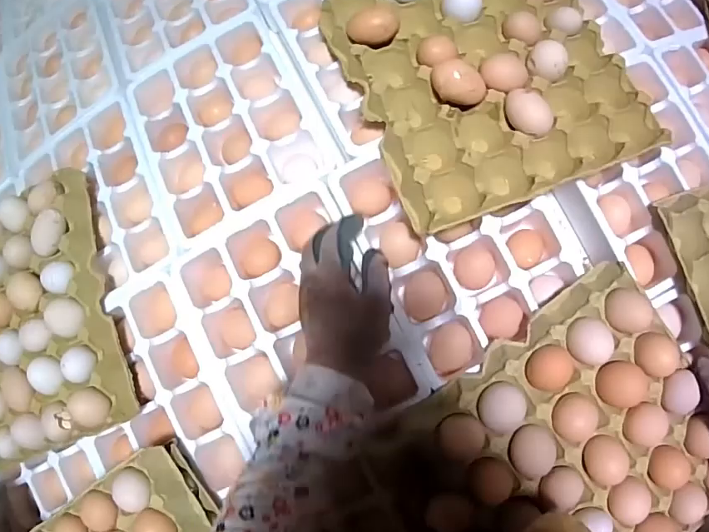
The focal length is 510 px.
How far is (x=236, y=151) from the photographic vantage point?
1.784ft

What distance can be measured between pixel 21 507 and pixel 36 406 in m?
0.163

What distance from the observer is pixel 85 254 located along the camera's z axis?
502 mm

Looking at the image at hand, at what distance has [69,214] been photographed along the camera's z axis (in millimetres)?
503

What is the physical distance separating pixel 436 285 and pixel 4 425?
509 millimetres

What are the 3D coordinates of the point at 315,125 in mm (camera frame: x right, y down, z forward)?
(-42, -146, 517)

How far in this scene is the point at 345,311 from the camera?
376mm

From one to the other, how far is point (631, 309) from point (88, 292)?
540mm

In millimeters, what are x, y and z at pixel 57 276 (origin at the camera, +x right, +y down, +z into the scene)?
(-312, 2, 474)

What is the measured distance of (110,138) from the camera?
57.9cm

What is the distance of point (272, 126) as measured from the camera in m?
0.539

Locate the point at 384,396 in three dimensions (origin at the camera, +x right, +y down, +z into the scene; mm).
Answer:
(30, 131, 505)

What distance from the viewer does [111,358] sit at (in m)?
0.477

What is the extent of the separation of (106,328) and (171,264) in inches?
3.78

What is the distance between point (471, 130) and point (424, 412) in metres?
0.271

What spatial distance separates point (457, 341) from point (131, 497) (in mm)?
342

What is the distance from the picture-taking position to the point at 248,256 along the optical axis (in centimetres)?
51.6

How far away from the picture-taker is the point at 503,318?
488mm
